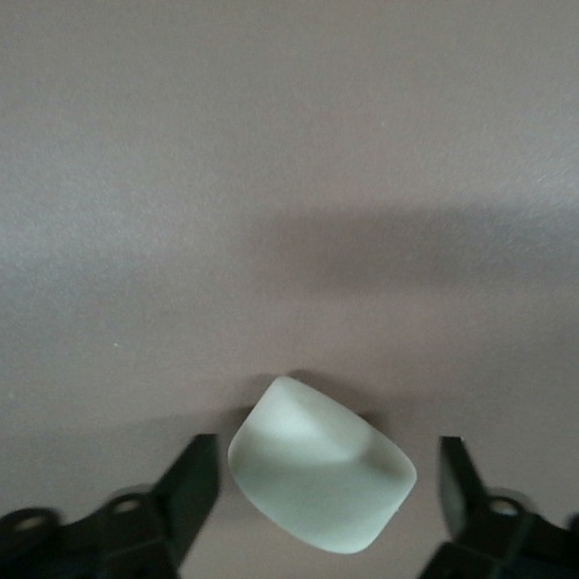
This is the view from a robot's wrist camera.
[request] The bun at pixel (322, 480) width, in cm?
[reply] 5.6 centimeters wide.
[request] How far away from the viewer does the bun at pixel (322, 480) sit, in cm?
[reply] Its depth is about 14.1 centimeters.
